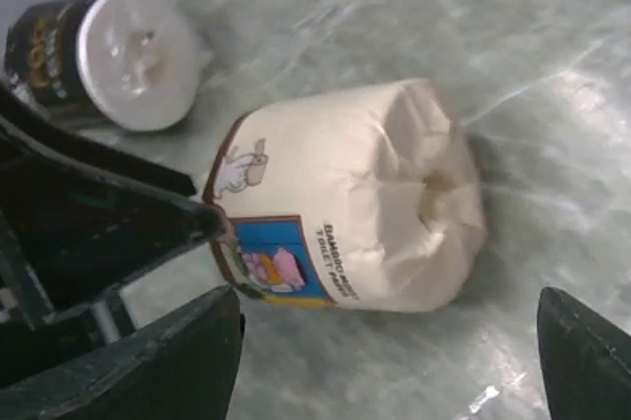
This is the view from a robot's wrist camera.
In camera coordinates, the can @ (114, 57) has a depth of 0.430 m.
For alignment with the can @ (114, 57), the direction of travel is left.
